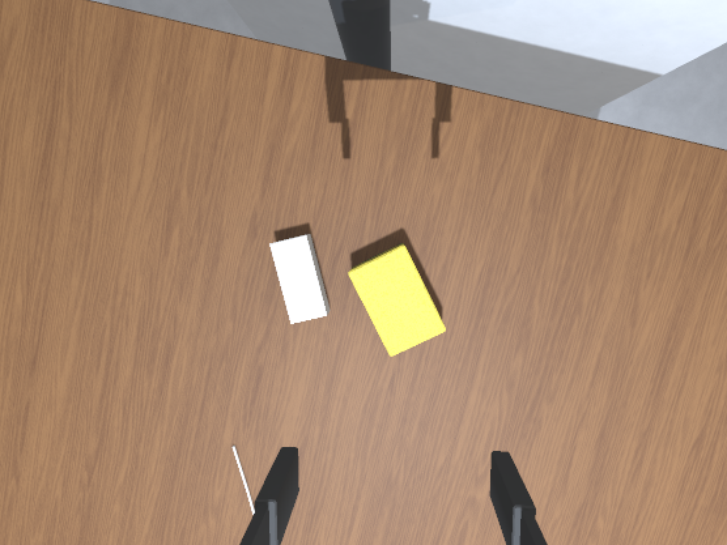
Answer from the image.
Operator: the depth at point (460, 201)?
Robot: ~43.6 cm
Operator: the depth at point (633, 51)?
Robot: ~74.1 cm
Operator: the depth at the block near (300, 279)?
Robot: ~43.7 cm
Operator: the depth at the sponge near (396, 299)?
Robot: ~42.4 cm
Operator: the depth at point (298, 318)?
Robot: ~44.4 cm
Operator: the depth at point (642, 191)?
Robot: ~41.9 cm
